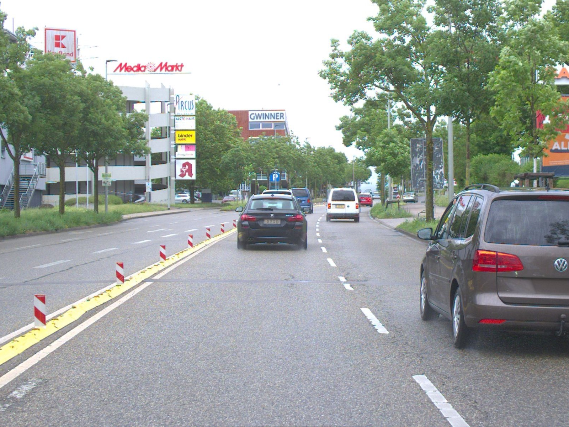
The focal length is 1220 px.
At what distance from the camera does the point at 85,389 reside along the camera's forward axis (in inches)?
361

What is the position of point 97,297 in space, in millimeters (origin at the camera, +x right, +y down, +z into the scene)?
(-2634, 1174, 17173)

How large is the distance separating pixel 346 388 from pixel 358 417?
50.5 inches

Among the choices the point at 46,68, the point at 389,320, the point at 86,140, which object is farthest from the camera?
the point at 86,140

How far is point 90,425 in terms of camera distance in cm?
791

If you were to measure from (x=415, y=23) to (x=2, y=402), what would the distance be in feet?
119

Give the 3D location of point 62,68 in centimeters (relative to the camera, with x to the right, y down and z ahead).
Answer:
(-1035, -669, 5667)

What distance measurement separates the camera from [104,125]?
63808 mm

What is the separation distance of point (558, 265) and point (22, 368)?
4726 mm

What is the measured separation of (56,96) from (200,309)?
4264cm

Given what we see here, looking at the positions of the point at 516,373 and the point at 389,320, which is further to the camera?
the point at 389,320

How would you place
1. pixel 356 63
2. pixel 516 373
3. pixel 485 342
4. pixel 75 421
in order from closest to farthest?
pixel 75 421 → pixel 516 373 → pixel 485 342 → pixel 356 63

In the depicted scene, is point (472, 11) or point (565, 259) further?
point (472, 11)

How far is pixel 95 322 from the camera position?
13792 millimetres

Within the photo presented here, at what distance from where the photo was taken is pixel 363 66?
44560 mm

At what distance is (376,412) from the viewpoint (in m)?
8.35

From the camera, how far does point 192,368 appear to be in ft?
34.1

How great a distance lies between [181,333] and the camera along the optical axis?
1282 centimetres

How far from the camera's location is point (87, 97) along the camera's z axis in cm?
5588

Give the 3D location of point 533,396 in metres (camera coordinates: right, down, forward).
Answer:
(1.86, 1.35, 9.09)

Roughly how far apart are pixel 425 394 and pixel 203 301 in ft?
26.2

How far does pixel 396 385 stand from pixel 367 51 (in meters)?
36.5
